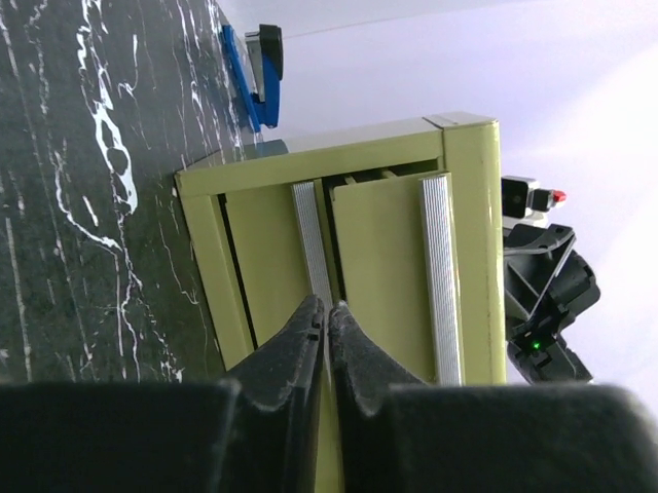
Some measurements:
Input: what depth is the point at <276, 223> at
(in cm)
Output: 25.9
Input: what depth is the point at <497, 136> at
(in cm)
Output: 24.0
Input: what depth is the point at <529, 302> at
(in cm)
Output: 38.8
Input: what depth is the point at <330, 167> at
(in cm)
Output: 24.3
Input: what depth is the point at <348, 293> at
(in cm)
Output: 25.0
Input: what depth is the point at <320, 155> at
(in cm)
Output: 24.1
